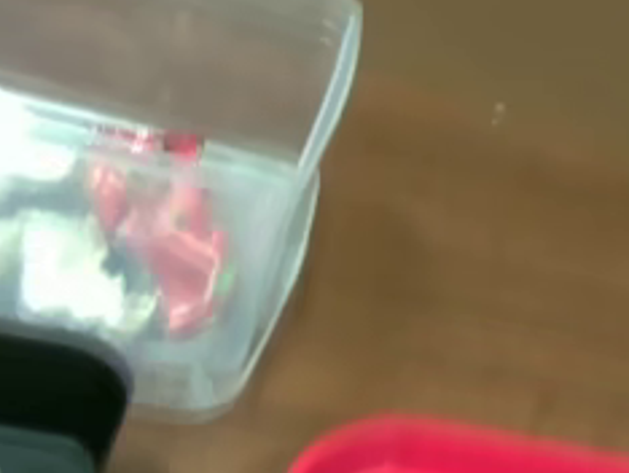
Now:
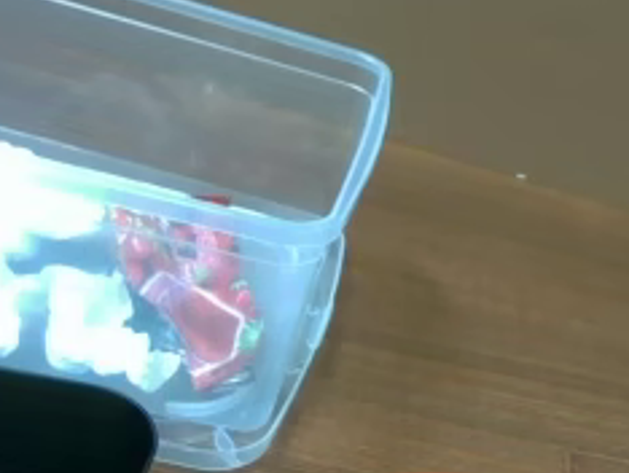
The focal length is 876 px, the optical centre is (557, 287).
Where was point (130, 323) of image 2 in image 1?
[106, 265]
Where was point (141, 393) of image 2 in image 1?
[118, 336]
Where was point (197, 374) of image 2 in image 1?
[174, 315]
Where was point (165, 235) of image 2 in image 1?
[138, 175]
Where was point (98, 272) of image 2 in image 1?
[71, 214]
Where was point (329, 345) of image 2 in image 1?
[303, 286]
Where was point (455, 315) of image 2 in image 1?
[430, 254]
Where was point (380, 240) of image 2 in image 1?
[355, 178]
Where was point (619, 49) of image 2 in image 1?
out of view
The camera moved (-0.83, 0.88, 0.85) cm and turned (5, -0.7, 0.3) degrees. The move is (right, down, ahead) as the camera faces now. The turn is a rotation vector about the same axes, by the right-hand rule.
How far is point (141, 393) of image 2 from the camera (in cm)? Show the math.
Same point in image 1: (118, 336)
Lens distortion: small
Without the rotation = (118, 336) rotated by (-5, 0.7, -0.3) degrees = (128, 415)
Parallax in y = 415 - 393 = 22 px
Pixels from centre = 415 - 287 = 128 px
Depth = (focal length * move down - pixels from centre * move ahead) / parallax = (876 * 0.88 - 128 * 0.85) / 22 = (770.88 - 108.8) / 22 = 662.08 / 22 = 30.1 cm
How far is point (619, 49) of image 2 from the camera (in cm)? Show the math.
Same point in image 1: out of view, so can't triangulate
Depth by eye ~ 57.1 cm
